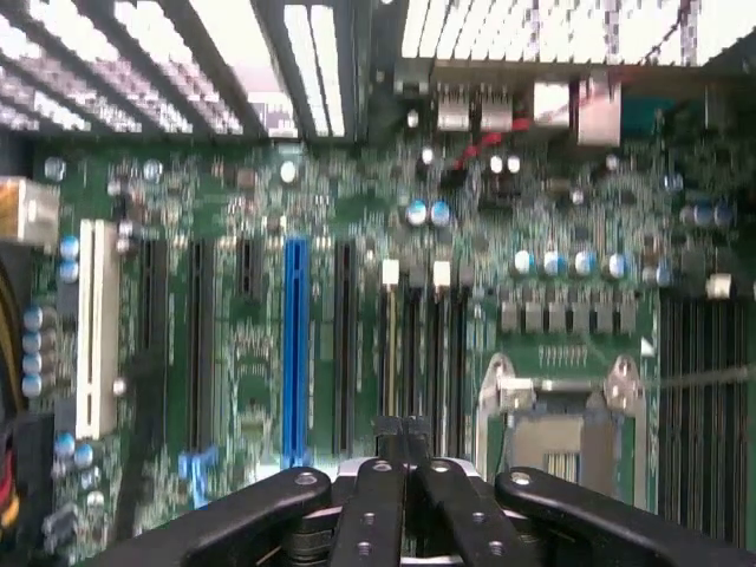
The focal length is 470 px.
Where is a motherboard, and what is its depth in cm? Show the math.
Location: (258, 300)
Edges: (57, 352), (743, 338)
Size in pixels = √((743 − 57)² + (352 − 338)²) = 686 px
Real size ≈ 30.1 cm
Depth = focal length × real size ÷ size in pixels = 470 × 30.1 ÷ 686 = 20.6 cm
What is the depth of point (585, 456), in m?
0.20
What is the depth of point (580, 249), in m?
0.20
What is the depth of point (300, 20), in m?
0.11
